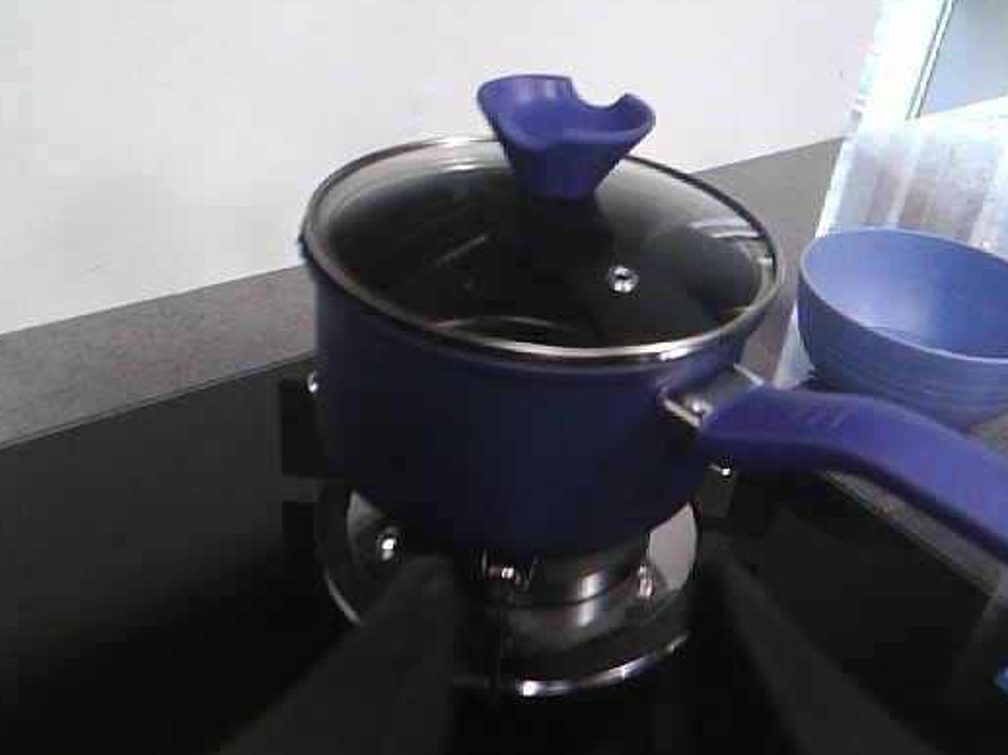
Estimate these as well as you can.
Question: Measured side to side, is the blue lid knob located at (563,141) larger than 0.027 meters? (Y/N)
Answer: Y

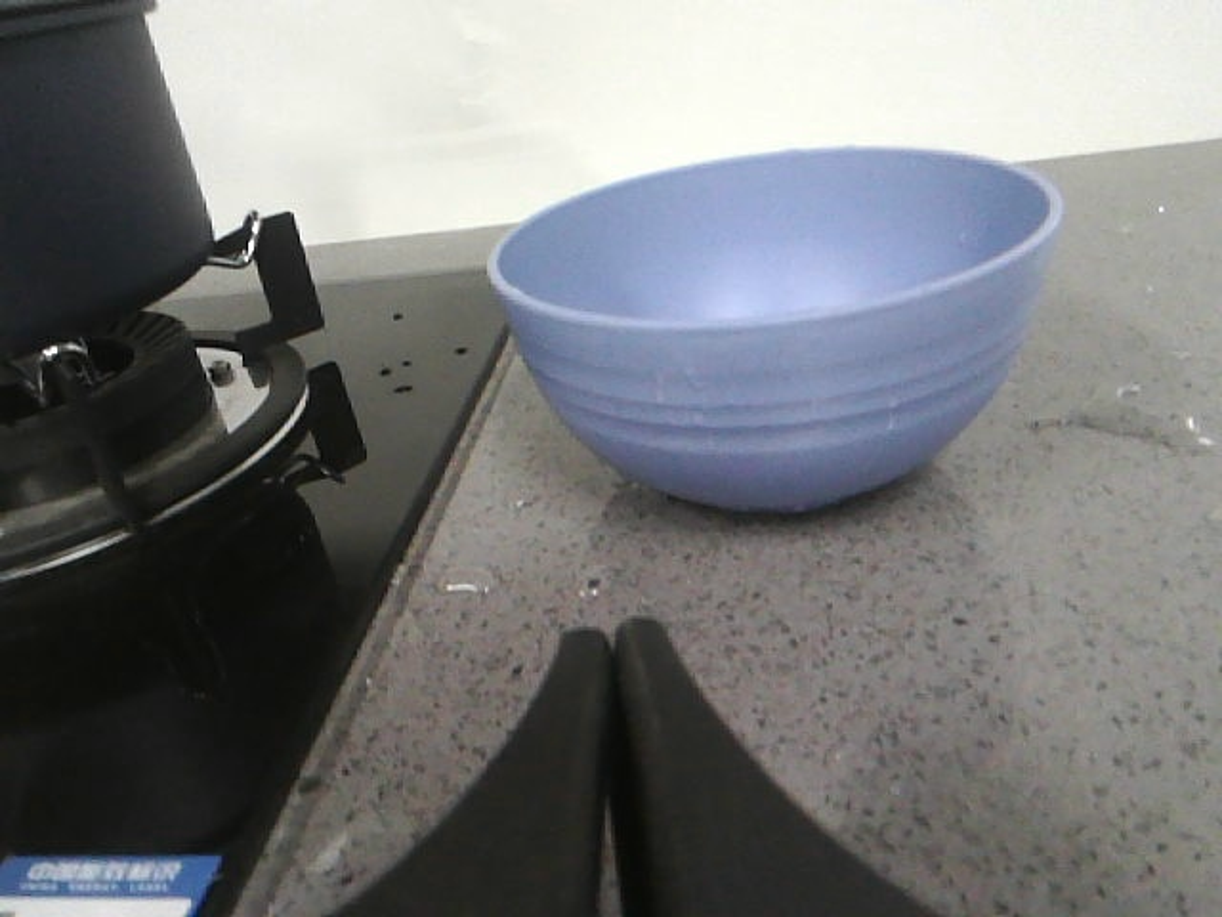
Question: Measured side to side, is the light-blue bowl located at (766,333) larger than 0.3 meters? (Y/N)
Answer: N

